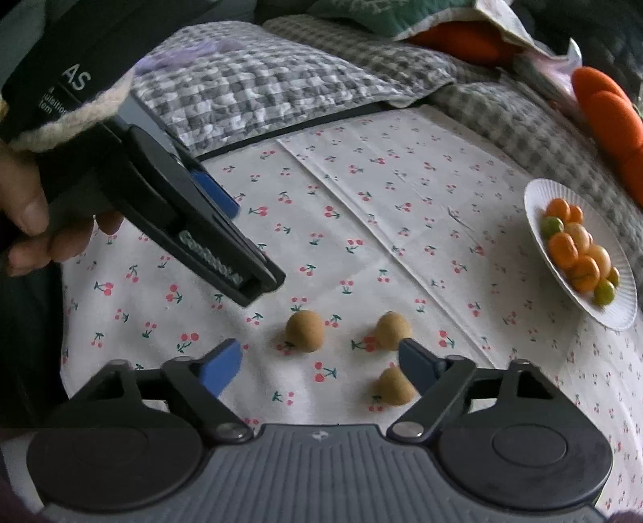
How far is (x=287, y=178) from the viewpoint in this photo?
29.9 centimetres

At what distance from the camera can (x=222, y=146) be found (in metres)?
0.302

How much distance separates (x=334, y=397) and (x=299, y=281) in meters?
0.093

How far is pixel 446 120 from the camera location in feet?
1.338

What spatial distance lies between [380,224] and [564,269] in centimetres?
20.6

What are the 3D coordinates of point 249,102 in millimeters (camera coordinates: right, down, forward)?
(-83, -202, 306)

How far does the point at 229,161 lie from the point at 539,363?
0.379 m

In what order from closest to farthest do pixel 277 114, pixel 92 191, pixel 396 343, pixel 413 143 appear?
pixel 92 191, pixel 396 343, pixel 277 114, pixel 413 143

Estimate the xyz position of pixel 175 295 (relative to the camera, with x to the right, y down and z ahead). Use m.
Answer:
(-0.113, 0.018, 0.216)

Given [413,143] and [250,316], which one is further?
[413,143]

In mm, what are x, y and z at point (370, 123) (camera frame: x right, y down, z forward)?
(71, -209, 375)

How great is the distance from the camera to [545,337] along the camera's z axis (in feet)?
0.729

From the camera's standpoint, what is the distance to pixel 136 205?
0.080 meters

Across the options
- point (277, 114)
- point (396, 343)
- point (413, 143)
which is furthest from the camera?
point (413, 143)

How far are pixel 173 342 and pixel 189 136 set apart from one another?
22.1 cm

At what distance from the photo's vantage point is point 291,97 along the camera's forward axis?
12.77 inches

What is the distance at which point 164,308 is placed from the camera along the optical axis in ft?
0.687

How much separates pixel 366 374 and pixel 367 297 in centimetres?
6.2

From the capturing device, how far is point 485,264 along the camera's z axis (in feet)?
0.861

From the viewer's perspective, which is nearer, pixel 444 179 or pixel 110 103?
pixel 110 103

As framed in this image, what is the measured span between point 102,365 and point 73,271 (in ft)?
0.344

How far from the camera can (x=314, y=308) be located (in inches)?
8.82

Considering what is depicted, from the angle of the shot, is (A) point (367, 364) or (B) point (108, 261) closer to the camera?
(A) point (367, 364)
